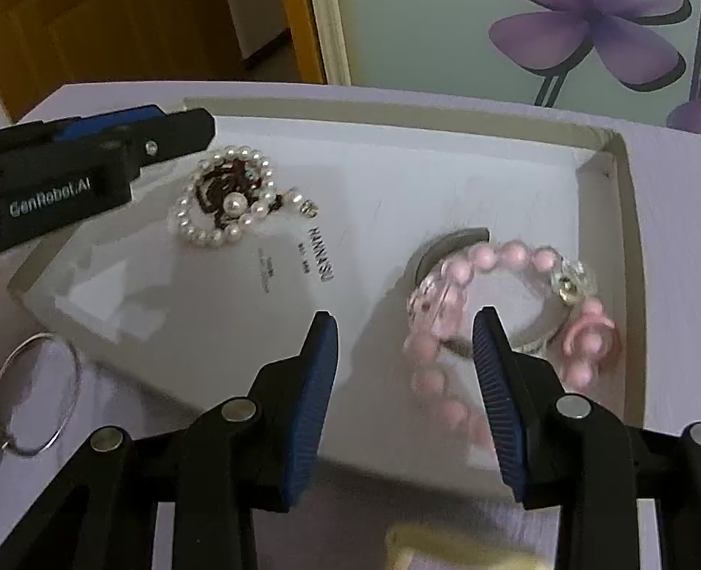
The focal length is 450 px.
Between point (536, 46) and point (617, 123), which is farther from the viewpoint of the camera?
point (536, 46)

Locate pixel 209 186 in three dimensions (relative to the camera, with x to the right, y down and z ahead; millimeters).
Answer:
(-85, -56, 257)

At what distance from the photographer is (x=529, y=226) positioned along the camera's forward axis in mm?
205

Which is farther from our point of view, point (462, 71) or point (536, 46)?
point (462, 71)

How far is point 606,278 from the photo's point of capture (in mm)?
169

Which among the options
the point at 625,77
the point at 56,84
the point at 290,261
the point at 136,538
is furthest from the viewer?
the point at 56,84

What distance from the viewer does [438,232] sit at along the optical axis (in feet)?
0.700

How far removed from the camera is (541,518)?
12.9 centimetres

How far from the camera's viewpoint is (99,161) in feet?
0.362

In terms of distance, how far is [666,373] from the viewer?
147 mm

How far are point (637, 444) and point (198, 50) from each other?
187.4cm

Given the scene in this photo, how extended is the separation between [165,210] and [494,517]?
0.779ft

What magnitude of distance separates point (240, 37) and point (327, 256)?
2023 mm

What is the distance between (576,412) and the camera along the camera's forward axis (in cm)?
7.3

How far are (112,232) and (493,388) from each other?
24.9cm

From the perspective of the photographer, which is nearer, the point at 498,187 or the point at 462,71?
the point at 498,187

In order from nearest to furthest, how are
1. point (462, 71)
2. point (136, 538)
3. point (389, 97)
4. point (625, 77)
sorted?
point (136, 538) → point (389, 97) → point (625, 77) → point (462, 71)

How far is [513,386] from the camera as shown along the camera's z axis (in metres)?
0.085

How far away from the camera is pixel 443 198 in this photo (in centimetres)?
22.7

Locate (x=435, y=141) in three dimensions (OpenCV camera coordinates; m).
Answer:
(0.048, -0.081, 0.247)

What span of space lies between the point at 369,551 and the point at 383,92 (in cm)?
29.0

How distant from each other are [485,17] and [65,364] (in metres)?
0.608

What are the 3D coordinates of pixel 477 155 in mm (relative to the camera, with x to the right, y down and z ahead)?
(71, -72, 241)
